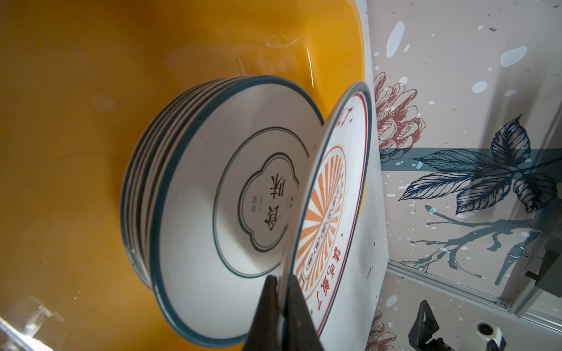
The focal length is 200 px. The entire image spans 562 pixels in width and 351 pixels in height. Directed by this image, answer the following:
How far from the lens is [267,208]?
0.524ft

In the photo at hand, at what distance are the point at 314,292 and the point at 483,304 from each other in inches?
41.16

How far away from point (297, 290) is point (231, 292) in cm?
7.3

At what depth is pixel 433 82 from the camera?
1.473 feet

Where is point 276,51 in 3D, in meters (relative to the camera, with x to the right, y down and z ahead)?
(-0.004, -0.123, 0.216)

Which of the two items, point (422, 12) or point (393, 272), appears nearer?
point (422, 12)

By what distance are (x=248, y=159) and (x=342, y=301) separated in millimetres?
502

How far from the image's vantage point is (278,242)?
177 millimetres

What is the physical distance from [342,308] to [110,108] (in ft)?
1.900

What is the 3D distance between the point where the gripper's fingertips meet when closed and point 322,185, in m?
0.071

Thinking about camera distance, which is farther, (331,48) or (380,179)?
(380,179)

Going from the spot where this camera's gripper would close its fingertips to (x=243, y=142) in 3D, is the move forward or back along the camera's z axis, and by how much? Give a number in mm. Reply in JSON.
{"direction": "forward", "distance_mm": 31}

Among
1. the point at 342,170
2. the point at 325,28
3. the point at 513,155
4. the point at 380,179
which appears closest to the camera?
the point at 342,170

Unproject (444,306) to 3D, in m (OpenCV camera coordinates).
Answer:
(0.675, 0.518, 0.808)

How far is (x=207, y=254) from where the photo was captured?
0.115 meters

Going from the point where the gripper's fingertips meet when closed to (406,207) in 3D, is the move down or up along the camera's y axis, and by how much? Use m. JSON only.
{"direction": "down", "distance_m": 0.073}

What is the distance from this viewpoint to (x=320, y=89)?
0.267 m

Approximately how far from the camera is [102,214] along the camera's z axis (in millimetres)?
120

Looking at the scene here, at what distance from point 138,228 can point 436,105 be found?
61.2 cm

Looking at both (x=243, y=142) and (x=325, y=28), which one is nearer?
(x=243, y=142)

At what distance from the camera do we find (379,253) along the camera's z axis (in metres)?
0.774

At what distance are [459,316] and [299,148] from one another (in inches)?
41.80

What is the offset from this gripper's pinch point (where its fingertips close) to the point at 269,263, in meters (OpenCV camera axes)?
(-0.009, 0.023, 0.075)

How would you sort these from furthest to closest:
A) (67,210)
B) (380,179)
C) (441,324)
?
1. (441,324)
2. (380,179)
3. (67,210)

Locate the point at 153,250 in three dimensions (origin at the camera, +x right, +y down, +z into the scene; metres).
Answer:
(-0.059, 0.034, 0.092)

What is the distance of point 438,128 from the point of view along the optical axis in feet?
1.663

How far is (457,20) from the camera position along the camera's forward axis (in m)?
0.371
